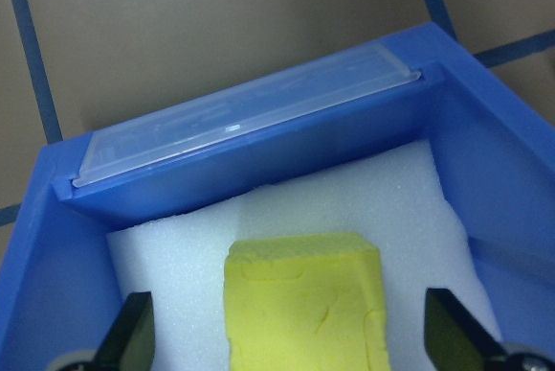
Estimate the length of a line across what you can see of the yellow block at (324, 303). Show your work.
True size ≈ 5.8 cm
Edges: (224, 308), (385, 300)
Size in the image = √((385 - 224)² + (308 - 300)²) = 161 px
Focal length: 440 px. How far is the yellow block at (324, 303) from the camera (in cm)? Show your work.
Distance from the camera = focal length × true size / size in the image = 440 × 5.8 / 161 = 15.9 cm
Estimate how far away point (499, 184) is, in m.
0.168
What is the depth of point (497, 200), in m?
0.174
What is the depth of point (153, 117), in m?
0.215
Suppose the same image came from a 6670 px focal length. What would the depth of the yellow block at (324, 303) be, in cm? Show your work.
Distance from the camera = focal length × true size / size in the image = 6670 × 5.8 / 161 = 240.3 cm
